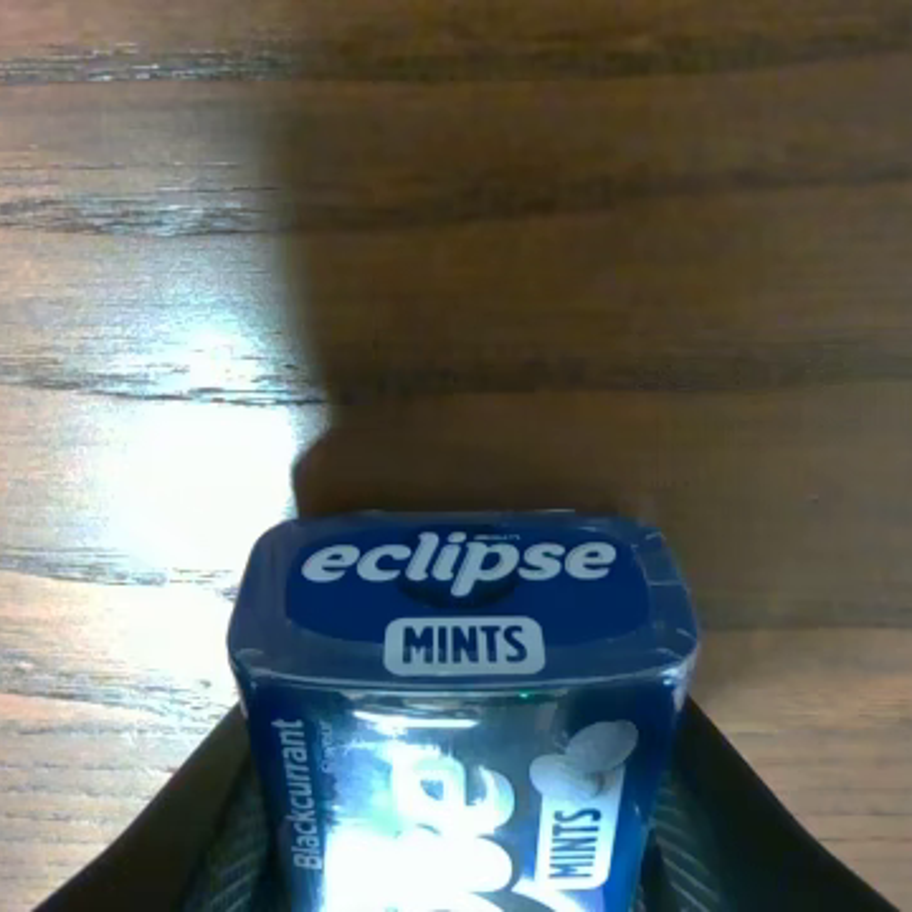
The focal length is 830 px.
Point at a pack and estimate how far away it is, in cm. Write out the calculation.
Pixel: (462, 644)
Opposite edges: (244, 711), (677, 711)
Span in the image = 677 − 244 = 433 px
Physical span ≈ 3.6 cm
Depth = focal length × physical span ÷ span in the image = 830 × 3.6 ÷ 433 = 6.9 cm
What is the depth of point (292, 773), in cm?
7.0
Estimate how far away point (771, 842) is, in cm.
6.0
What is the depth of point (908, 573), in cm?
8.5
